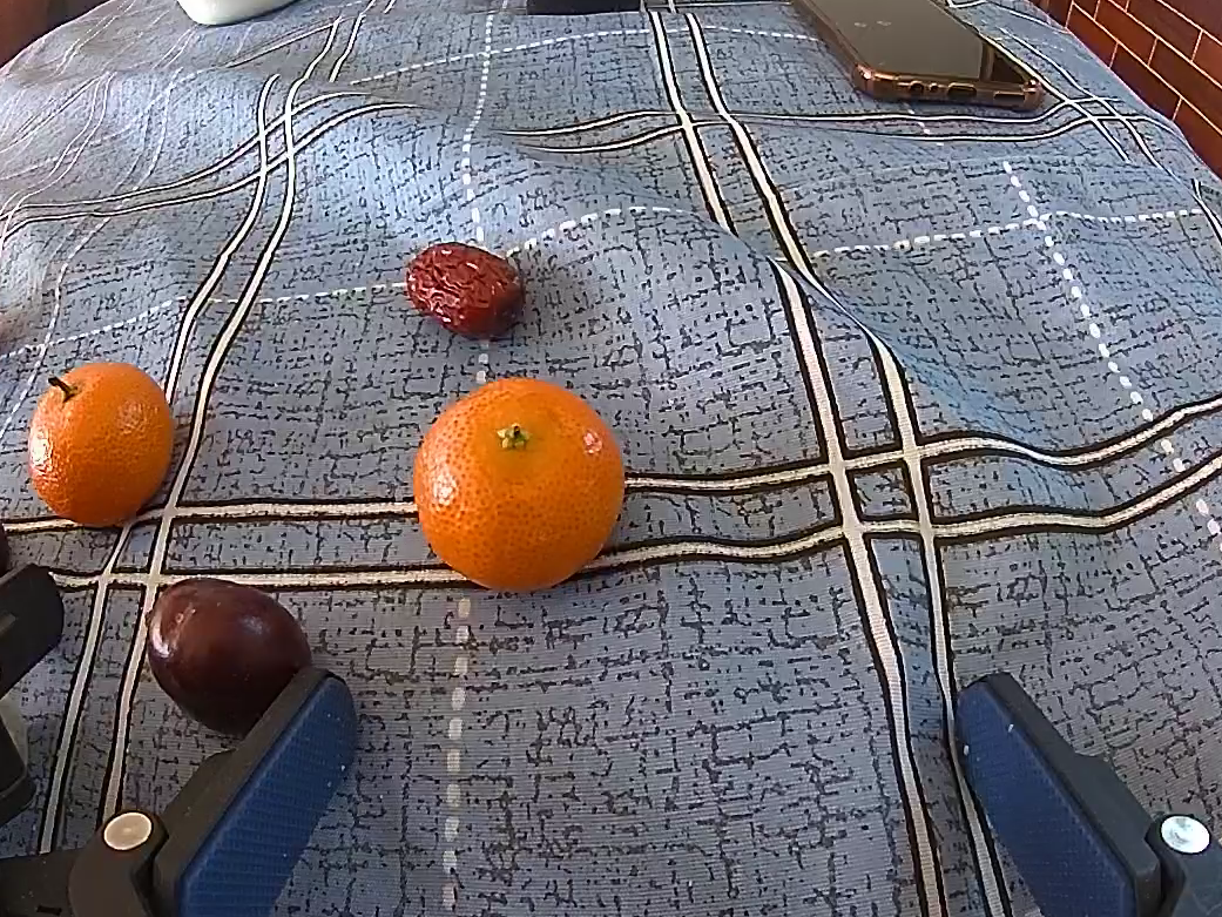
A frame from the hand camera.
[request] I'm wondering whether one of the round oranges is less wide than 0.6 inches. Answer in JSON.
[reply] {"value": false}
[request] In this picture, how far from the camera is the round oranges in inches? Round it. Answer in JSON.
[reply] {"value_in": 4}
